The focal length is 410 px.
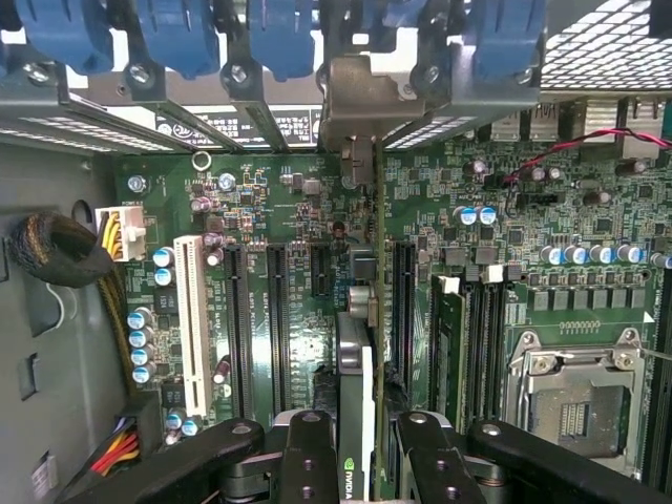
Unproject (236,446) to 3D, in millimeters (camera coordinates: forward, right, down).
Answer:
(91, -22, 42)

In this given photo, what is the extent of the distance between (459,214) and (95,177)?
17.0 cm

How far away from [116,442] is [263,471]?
4.76 inches

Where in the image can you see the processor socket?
(572, 404)

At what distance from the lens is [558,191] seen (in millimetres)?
200

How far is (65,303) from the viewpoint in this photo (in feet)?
0.516

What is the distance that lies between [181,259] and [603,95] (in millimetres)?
192

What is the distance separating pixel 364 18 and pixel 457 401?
16.7 cm

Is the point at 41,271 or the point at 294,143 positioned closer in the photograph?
the point at 41,271

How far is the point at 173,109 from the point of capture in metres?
0.098

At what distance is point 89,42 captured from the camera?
0.073 metres

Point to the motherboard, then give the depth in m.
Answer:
(285,221), 0.199 m

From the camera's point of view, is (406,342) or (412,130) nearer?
(412,130)

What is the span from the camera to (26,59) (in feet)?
0.269

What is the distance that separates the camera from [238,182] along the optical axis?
19.5 cm

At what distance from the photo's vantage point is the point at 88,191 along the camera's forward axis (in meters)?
0.183

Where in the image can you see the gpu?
(355, 362)

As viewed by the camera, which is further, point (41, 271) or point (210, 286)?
point (210, 286)

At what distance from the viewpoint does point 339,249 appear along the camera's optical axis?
0.665 ft

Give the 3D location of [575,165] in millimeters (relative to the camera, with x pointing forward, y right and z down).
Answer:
(203, 119, -45)
